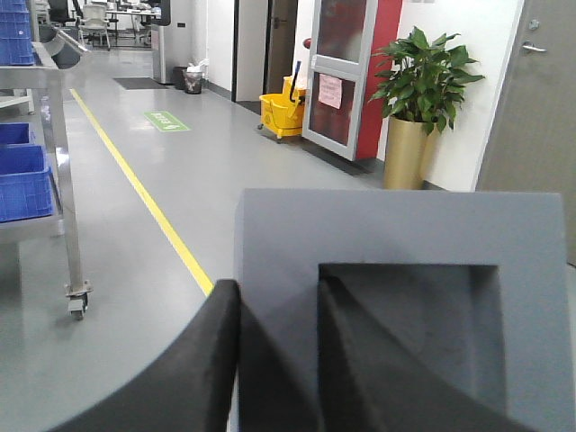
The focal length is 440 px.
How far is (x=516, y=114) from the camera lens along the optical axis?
2.436 metres

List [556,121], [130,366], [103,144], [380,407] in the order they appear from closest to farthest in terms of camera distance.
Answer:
[380,407] → [130,366] → [556,121] → [103,144]

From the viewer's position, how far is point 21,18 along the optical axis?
1308 mm

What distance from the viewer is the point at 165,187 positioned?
282.2cm

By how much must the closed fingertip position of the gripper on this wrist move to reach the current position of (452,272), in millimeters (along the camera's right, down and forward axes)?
(50, -9, 8)

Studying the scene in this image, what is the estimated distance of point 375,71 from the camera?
306.1cm

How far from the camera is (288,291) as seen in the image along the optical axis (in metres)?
0.113

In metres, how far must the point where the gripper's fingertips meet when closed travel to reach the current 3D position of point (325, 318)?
0.019

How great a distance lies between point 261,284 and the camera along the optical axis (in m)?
0.113

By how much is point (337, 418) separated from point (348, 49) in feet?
10.988

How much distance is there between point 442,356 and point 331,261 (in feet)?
0.147

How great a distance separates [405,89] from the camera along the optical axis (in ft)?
8.399

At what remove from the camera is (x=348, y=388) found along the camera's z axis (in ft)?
0.276

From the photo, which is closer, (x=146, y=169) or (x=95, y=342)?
(x=95, y=342)

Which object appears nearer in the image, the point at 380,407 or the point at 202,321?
the point at 380,407

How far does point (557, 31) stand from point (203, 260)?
81.28 inches

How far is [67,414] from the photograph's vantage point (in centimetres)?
124.6

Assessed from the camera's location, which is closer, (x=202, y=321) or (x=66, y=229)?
(x=202, y=321)

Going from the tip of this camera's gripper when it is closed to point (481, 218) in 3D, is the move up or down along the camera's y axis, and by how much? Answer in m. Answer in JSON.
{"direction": "up", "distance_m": 0.025}

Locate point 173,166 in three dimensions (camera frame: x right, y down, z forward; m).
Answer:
(-0.758, -0.234, 3.187)

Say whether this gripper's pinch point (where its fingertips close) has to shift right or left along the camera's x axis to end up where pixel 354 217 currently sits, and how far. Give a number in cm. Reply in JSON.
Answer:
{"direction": "right", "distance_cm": 2.0}

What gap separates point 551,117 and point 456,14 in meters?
0.825

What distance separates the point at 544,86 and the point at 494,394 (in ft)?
8.576

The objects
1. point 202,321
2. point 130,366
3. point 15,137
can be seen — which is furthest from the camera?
point 15,137

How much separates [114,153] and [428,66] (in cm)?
226.2

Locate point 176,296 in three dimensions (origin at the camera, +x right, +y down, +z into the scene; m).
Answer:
(-0.410, 0.395, 1.790)

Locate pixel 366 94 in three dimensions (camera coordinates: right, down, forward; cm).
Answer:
(61.7, -72.8, 311.9)
